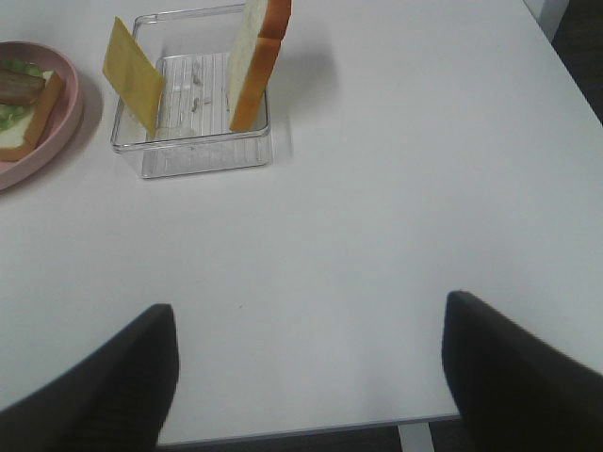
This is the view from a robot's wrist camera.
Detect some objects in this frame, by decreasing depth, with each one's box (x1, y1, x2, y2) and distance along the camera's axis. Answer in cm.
clear plastic container: [111, 5, 271, 178], 52.4 cm
yellow cheese slice: [103, 17, 165, 137], 45.1 cm
pink plate: [0, 41, 83, 190], 44.2 cm
bread slice: [0, 71, 64, 161], 43.4 cm
bread slice: [227, 0, 291, 132], 37.9 cm

